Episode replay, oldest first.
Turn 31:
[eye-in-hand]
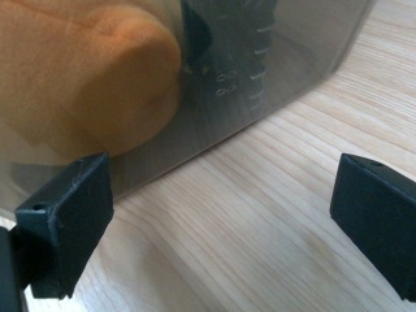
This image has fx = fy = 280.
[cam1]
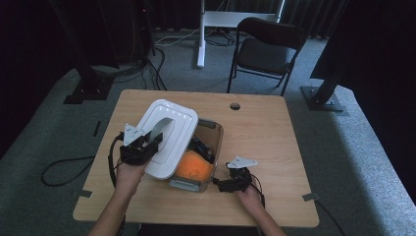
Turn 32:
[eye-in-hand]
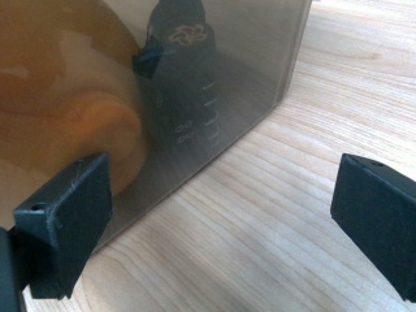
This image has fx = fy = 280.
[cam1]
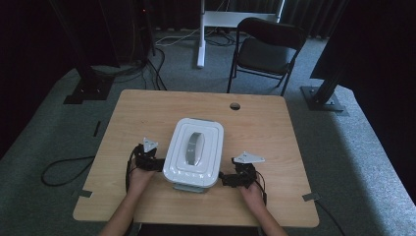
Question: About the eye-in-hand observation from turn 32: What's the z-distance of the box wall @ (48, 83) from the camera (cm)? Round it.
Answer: 7 cm

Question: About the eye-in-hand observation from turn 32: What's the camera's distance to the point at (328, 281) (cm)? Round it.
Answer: 12 cm

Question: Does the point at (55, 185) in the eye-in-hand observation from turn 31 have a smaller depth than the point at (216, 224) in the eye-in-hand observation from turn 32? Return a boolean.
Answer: true

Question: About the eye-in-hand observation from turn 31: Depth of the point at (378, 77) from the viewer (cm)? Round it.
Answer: 16 cm

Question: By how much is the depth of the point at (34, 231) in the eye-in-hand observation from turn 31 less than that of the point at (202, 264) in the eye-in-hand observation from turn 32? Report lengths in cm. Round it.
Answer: 7 cm

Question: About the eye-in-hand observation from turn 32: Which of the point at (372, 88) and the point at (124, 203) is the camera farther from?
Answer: the point at (372, 88)

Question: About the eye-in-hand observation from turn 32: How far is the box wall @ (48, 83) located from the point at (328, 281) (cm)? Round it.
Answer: 13 cm

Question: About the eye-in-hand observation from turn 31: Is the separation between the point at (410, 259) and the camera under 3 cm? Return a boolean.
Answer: false

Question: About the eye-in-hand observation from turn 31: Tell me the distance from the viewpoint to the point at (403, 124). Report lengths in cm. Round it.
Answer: 14 cm

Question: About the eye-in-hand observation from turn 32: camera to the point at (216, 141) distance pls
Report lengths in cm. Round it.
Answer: 16 cm

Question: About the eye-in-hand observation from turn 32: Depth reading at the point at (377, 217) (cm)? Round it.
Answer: 8 cm

